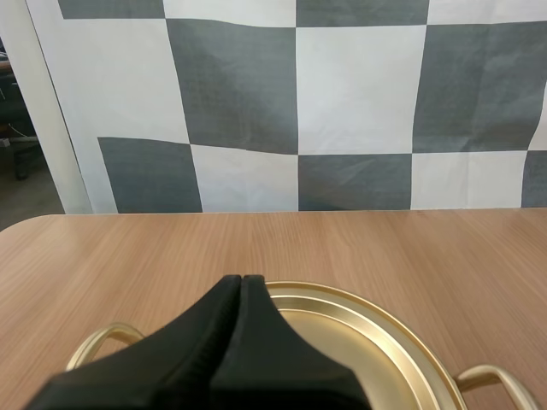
Which is the closer of the two, the surface at 343,312 or the surface at 164,335? Answer: the surface at 164,335
Which one is more distant from the lens: the surface at 404,361 or the surface at 29,23? Answer: the surface at 29,23
Tell me the distance between the surface at 343,312 and the surface at 339,346. In centimetres, please. Answer: about 2.2 centimeters
How far back is the surface at 42,187 relative to the surface at 339,346, as seen by the camera in centimetres? Answer: about 203.9 centimeters
Report the point-to-point distance between the surface at 10,155 and the surface at 164,335. In centimetres, please. Answer: about 353.6 centimeters
Can you tell how far the surface at 10,155 is from the camera in centimetres? Answer: about 277.3 centimeters
